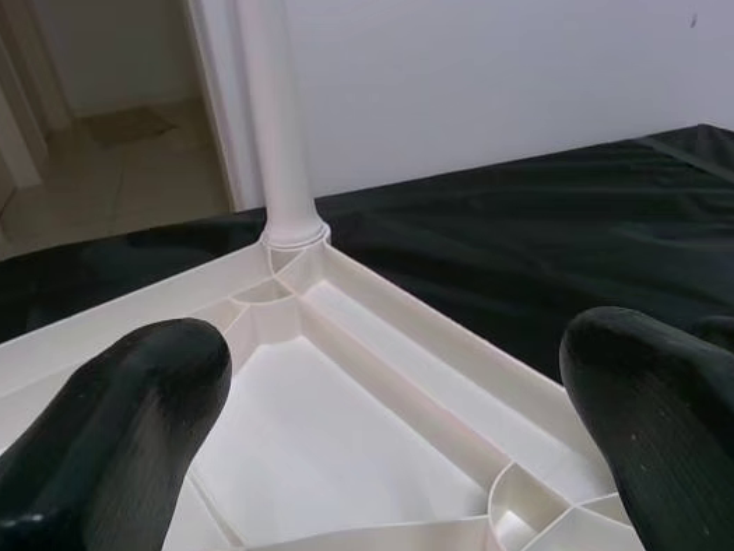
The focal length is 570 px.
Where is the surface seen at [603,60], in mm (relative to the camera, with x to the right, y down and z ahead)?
(235, -214, 585)

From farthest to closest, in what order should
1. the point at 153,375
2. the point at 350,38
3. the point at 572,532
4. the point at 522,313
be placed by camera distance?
the point at 350,38 > the point at 522,313 > the point at 572,532 > the point at 153,375

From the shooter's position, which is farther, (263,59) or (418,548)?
(263,59)

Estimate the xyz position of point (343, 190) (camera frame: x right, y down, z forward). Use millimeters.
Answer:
(-24, -83, 564)

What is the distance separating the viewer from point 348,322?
0.35m

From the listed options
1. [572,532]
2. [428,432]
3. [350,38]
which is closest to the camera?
[572,532]

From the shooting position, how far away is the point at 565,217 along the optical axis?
47.2 centimetres

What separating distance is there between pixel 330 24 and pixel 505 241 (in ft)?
0.78

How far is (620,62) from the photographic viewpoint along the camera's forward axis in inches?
23.26

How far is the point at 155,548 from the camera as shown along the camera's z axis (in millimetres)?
75

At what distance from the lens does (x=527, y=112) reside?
22.92 inches

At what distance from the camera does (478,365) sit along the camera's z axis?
29.5cm

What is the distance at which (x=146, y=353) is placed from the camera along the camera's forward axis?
7.8cm

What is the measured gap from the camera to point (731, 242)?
1.386 ft

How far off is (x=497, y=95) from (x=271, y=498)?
0.45 metres

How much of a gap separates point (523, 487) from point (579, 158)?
1.448 feet

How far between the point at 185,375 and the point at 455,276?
1.091 ft

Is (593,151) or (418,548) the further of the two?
(593,151)

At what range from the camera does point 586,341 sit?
9.4 centimetres

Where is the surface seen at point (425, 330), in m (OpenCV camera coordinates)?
(0.033, 0.031, 0.323)

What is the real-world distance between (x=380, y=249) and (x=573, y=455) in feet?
0.79

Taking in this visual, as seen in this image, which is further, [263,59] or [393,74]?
[393,74]
